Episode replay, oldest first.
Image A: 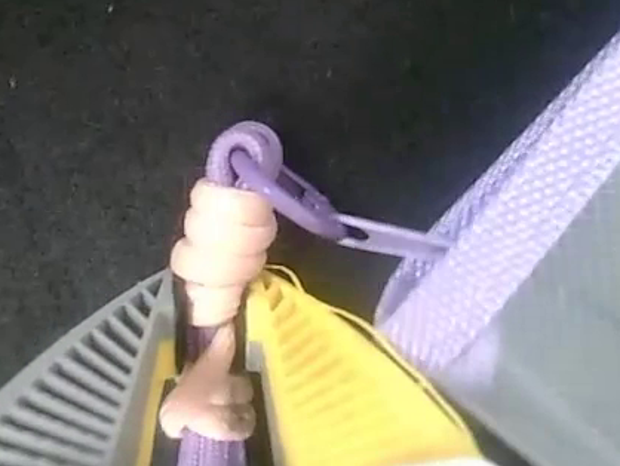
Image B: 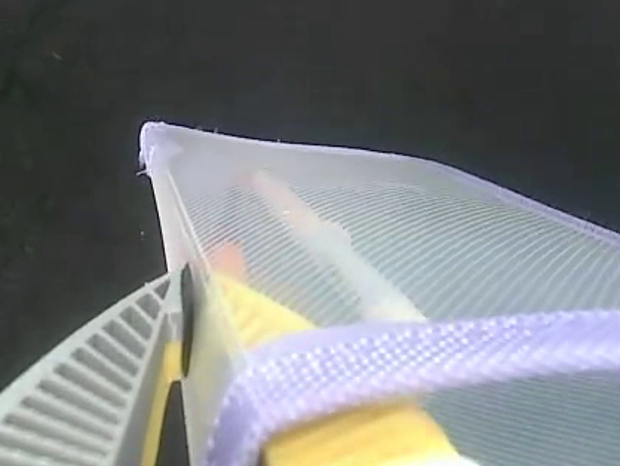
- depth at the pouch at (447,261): 220 mm.
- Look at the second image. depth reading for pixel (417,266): 214 mm.
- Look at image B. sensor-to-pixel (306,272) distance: 196 mm.
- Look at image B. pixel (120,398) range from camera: 100 mm.
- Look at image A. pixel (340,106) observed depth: 138 mm.
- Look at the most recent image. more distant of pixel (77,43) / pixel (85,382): Pixel (77,43).
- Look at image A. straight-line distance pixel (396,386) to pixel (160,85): 78 mm.
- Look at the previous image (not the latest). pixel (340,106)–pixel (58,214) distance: 65 mm.
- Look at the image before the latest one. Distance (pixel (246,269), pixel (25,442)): 48 mm.
